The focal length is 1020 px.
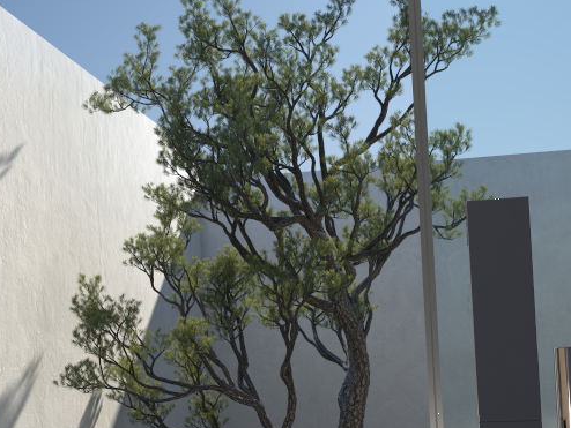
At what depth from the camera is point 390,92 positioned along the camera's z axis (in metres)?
5.92

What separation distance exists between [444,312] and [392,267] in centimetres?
593

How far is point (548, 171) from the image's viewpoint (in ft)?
11.3

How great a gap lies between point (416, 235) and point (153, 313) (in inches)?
105

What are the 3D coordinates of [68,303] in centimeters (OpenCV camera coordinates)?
(-135, 56, 630)

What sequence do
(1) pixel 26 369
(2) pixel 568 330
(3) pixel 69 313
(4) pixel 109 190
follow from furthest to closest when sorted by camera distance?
(4) pixel 109 190
(3) pixel 69 313
(1) pixel 26 369
(2) pixel 568 330

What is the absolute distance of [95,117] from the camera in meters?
7.08

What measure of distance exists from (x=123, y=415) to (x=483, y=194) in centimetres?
433

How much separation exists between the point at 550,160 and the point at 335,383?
610cm

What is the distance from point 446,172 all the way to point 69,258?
3473 mm

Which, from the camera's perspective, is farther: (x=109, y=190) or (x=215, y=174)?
(x=109, y=190)

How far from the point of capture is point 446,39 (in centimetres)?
357

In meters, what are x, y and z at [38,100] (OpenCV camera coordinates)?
(-1.47, -0.67, 6.12)

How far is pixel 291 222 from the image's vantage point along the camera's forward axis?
601cm

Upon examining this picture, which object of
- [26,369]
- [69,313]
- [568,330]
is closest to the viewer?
[568,330]

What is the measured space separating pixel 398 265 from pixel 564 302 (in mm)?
5972

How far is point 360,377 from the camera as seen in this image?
6.35 meters

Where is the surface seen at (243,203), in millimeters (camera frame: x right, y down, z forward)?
(-262, -61, 6349)

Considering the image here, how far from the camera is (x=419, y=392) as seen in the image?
30.0 feet

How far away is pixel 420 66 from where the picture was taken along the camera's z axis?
3559 millimetres

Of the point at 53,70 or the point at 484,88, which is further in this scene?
the point at 53,70

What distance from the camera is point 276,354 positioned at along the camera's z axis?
9425 millimetres
